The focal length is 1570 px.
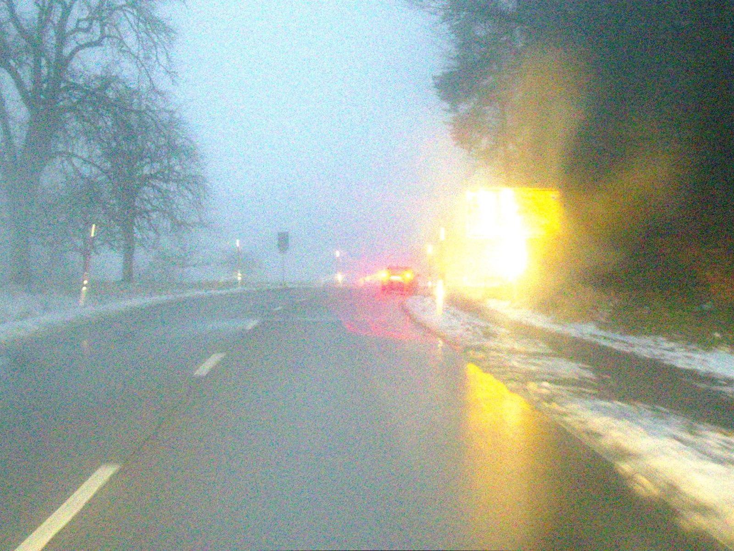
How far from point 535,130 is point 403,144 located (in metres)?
4.58

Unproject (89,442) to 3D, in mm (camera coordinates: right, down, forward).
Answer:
(-2209, 1319, 12544)

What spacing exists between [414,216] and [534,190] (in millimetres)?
4258

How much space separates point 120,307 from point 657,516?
99.9 ft

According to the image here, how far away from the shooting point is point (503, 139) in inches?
2150

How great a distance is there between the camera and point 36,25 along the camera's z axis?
54.4m

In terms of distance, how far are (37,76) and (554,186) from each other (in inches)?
712

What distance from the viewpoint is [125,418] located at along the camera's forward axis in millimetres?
14487

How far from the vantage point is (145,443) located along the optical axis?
1243 cm

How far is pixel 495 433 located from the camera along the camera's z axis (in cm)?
5465

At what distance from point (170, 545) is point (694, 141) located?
69.4 feet

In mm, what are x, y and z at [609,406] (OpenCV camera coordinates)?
(2473, 1319, 15976)

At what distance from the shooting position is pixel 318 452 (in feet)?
38.6

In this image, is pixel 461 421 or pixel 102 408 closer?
pixel 102 408

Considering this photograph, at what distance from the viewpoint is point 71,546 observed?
8179 millimetres

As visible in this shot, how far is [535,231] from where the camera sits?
2150 inches

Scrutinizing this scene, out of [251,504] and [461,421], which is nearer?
[251,504]

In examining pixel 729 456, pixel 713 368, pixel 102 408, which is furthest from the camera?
pixel 713 368

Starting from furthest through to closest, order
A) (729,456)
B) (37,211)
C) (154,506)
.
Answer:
(37,211) > (729,456) > (154,506)

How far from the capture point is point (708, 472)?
10.2 metres

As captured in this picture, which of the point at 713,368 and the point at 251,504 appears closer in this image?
the point at 251,504

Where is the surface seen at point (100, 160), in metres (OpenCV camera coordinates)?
(-9.58, -4.11, 56.67)

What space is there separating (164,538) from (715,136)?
71.3 ft
